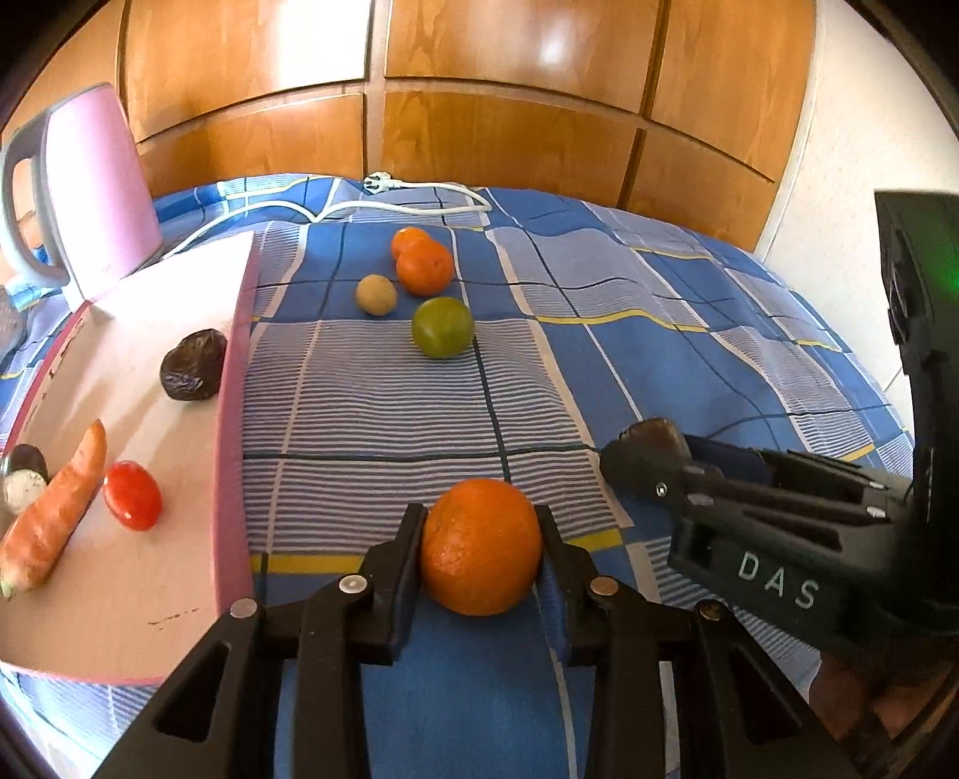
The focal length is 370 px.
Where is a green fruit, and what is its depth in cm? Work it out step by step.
Pixel: (444, 325)
Endpoints: (411, 328), (474, 328)
Size in pixels = 474 − 411 = 63 px
True size ≈ 3.3 cm
Depth = focal length × true size ÷ size in pixels = 370 × 3.3 ÷ 63 = 19.4 cm
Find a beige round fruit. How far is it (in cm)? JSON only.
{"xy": [374, 293], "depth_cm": 20.8}
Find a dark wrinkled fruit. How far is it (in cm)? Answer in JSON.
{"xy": [191, 369], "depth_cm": 13.5}
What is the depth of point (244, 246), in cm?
22.5
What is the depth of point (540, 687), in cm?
9.3
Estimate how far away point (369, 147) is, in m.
0.376
